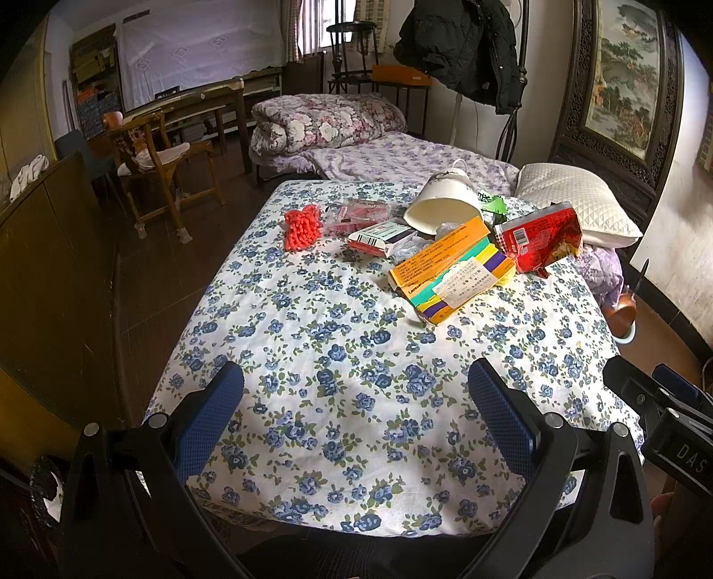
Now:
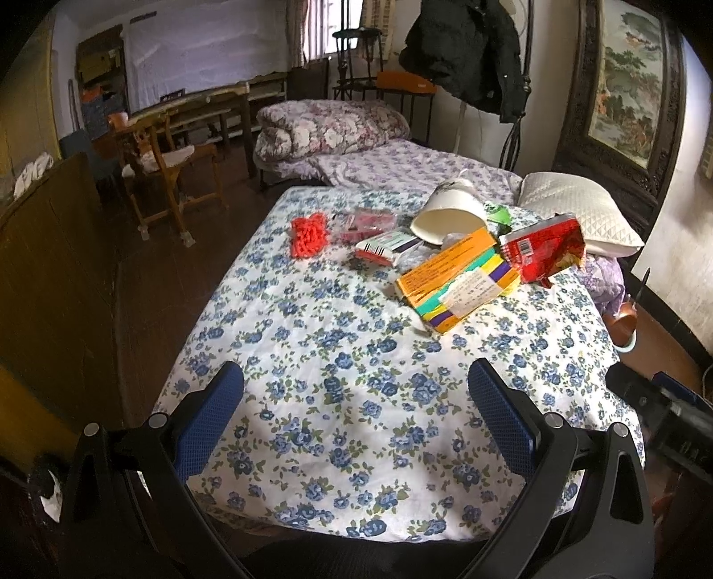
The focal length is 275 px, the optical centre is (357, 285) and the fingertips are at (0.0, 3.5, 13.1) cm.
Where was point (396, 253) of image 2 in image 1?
[389, 244]
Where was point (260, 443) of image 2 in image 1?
[254, 437]
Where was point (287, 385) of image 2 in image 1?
[280, 379]
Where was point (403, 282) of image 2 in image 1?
[396, 273]
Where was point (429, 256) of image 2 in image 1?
[423, 247]
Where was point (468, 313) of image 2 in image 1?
[463, 303]
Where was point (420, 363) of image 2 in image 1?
[414, 355]
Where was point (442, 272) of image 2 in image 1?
[436, 262]
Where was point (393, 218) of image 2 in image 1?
[387, 209]
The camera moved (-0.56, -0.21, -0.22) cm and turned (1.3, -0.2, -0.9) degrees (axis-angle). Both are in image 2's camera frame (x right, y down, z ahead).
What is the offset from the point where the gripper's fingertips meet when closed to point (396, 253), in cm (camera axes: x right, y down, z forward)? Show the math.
In image 1: (389, 244)
Lens distortion: small
With the camera's turn undone = (389, 244) rotated by (-1.3, 0.2, 0.9) degrees = (390, 251)
Disparity in x = 390 - 396 = -6 px, too small to triangulate
Depth by eye ~ 26.2 cm
Right of the camera = (x - centre x) * depth / focal length = (396 - 357) * 26.2 / 275 = 3.7 cm
Down from the camera = (y - centre y) * depth / focal length = (253 - 285) * 26.2 / 275 = -3.0 cm
From the fingertips = (right, down, depth) - fingertips = (3.7, -3.0, 26.2) - (0.0, 3.5, 13.1) = (3.7, -6.5, 13.1) cm
Between the fingers? no
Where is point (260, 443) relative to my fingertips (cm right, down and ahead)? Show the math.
In image 1: (254, 437)
Lens distortion: too large to triangulate
Depth by eye ~ 17.0 cm
Right of the camera ~ -7.1 cm
Down from the camera ~ 11.7 cm
From the fingertips = (right, down, depth) - fingertips = (-7.1, 11.7, 17.0) - (0.0, 3.5, 13.1) = (-7.1, 8.2, 3.9) cm
Between the fingers? no
